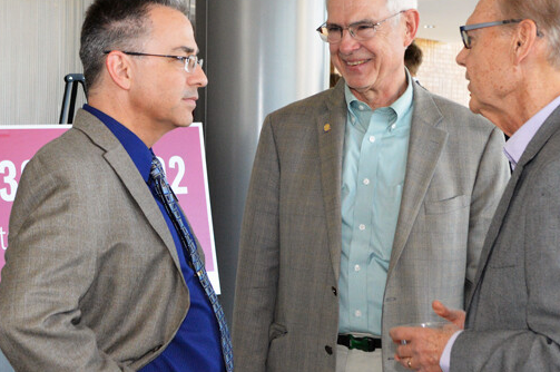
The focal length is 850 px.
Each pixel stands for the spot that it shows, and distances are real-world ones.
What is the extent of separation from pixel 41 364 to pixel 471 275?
1.11 meters

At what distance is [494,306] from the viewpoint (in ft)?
4.92

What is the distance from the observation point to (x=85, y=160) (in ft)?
5.56

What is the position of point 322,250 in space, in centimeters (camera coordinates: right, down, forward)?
(11, 16, 216)

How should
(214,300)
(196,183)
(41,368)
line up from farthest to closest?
(196,183) → (214,300) → (41,368)

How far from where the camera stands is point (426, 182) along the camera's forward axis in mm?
2103

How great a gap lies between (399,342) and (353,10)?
977mm

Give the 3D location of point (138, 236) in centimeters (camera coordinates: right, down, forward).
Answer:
(-29, 10, 173)

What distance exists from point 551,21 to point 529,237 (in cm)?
41

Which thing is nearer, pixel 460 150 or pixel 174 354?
pixel 174 354

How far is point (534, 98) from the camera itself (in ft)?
5.16

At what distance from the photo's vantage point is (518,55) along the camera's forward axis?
156 cm

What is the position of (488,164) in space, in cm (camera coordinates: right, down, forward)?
(54, -6, 219)

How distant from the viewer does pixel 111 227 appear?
1687 mm

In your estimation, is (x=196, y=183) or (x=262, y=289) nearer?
(x=262, y=289)

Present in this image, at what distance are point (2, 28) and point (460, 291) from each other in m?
3.53

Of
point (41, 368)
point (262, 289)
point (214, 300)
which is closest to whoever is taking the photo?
point (41, 368)

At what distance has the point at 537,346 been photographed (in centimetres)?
135

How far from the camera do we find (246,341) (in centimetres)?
225

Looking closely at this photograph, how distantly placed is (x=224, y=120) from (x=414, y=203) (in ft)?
7.15

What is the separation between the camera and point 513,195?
1.51 meters

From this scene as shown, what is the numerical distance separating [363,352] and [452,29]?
10.1m

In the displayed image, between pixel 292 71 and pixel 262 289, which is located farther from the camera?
pixel 292 71
